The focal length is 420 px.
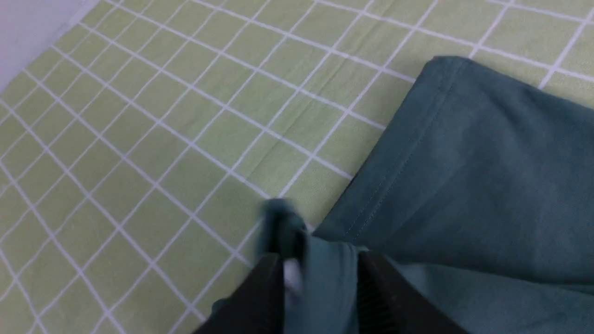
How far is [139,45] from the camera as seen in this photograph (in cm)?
38.5

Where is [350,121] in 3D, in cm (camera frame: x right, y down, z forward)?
(2.7, -3.3, 26.1)

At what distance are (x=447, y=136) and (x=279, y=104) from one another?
11.5 centimetres

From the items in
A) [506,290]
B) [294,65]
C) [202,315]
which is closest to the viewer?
[506,290]

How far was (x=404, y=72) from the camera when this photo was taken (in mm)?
266

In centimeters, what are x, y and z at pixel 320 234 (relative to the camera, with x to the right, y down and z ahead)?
(0.8, 3.3, 22.6)

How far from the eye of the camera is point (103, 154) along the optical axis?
1.072 feet

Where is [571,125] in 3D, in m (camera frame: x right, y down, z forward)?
(0.134, -0.025, 0.214)

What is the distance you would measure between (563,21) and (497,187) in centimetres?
11.6

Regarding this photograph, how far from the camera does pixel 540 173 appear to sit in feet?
0.68

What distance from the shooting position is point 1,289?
29.2cm

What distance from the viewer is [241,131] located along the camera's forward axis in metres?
0.29

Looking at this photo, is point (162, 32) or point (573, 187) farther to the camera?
point (162, 32)

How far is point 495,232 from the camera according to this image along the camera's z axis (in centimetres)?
20.1

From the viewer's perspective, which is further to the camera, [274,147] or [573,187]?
[274,147]

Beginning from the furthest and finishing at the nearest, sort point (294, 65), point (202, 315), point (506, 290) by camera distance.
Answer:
1. point (294, 65)
2. point (202, 315)
3. point (506, 290)

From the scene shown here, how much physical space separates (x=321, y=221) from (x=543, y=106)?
13.3 cm

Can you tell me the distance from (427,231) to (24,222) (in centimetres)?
29.5

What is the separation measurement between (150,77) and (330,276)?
258 millimetres

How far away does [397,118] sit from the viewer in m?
0.24

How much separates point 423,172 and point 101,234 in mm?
214

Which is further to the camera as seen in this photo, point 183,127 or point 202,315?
point 183,127

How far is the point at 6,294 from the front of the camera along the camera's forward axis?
0.946 ft
